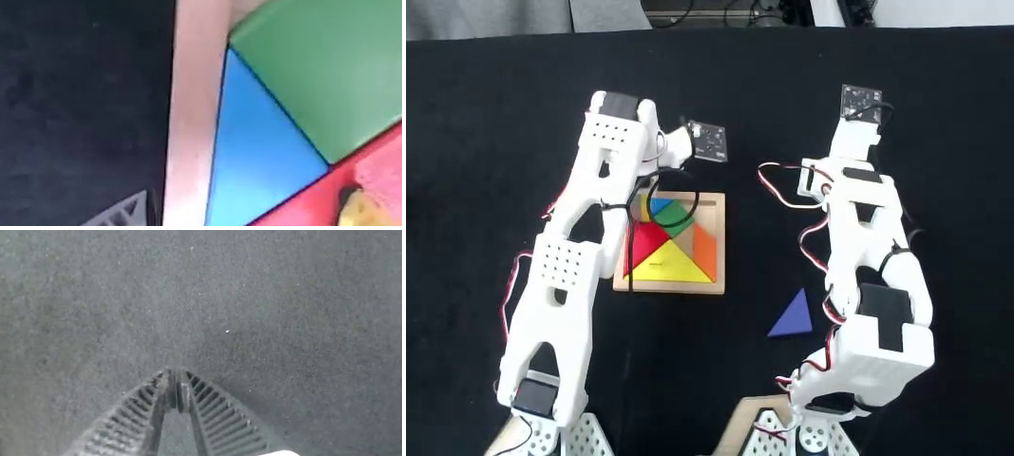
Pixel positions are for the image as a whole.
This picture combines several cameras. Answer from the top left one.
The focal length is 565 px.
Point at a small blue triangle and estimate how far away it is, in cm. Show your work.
Position in the image: (259, 154)
Edges: (215, 148), (326, 162)
Size in the image = √((326 - 215)² + (162 - 148)²) = 112 px
Physical size ≈ 2.3 cm
Distance = focal length × physical size / size in the image = 565 × 2.3 / 112 = 11.6 cm
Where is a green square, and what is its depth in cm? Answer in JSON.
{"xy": [355, 41], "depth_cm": 10.7}
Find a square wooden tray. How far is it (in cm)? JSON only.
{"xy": [204, 79], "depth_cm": 11.1}
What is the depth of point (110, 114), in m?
0.119
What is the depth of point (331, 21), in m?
0.106
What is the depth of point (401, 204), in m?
0.121
